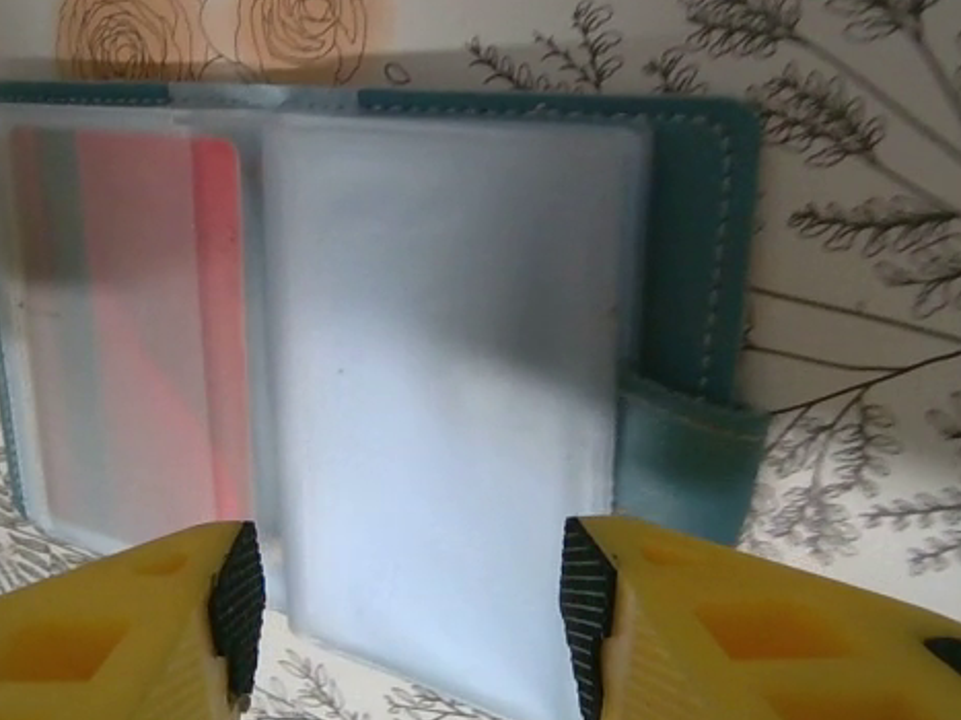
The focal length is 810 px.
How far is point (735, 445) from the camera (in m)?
0.106
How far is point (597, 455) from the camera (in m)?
0.109
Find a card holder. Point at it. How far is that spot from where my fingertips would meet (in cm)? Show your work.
Where the fingertips would meet: pixel (413, 554), depth ~ 9.3 cm
Card holder: pixel (344, 319), depth ~ 12.6 cm
Forward = object depth - fingertip depth = 12.6 - 9.3 = 3.3 cm
Right of the fingertips ~ -1.0 cm
Down from the fingertips ~ -2.4 cm
Total distance = sqrt(forward**2 + right**2 + down**2) = sqrt(3.3**2 + (-1.0)**2 + (-2.4)**2) = 4.2 cm
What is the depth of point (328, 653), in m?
0.160
